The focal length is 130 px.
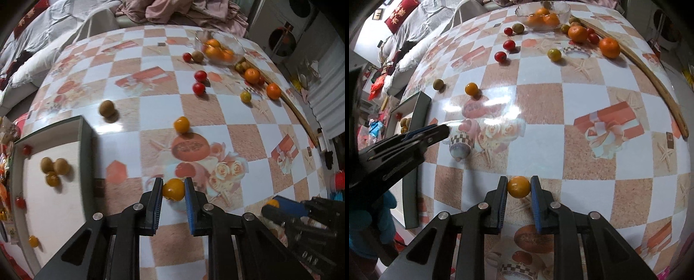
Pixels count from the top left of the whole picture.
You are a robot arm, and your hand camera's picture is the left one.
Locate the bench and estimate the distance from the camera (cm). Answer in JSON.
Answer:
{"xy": [134, 71], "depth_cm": 22.5}

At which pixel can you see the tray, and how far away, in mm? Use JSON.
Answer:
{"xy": [86, 137], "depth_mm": 152}

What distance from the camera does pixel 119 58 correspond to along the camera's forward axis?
24.0 centimetres

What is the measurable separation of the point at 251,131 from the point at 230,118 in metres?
0.044

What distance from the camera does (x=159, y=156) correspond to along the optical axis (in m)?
0.172

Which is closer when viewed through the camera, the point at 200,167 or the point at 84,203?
the point at 84,203

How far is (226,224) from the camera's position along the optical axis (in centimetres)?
6.1

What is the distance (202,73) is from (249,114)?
11.4 centimetres

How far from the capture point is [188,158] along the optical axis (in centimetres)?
17.4

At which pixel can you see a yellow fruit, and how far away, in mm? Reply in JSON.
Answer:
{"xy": [181, 124], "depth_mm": 171}

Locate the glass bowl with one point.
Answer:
(219, 48)

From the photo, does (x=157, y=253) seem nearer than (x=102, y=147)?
Yes

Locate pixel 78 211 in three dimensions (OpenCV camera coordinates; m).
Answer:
(-0.129, 0.087, 0.130)

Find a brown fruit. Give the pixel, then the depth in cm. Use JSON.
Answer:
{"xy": [106, 108], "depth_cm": 17.1}

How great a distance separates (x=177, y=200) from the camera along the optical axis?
0.116 meters

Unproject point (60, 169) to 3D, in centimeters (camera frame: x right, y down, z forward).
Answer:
(-15.2, 3.0, 13.0)

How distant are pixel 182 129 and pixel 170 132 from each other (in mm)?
20

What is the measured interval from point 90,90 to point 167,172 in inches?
8.28

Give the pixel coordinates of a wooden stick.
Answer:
(299, 116)

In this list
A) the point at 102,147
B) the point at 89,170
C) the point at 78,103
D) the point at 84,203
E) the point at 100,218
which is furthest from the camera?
the point at 78,103

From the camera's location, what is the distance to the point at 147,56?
0.809 feet

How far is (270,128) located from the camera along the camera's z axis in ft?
0.676

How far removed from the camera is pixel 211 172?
17.0cm
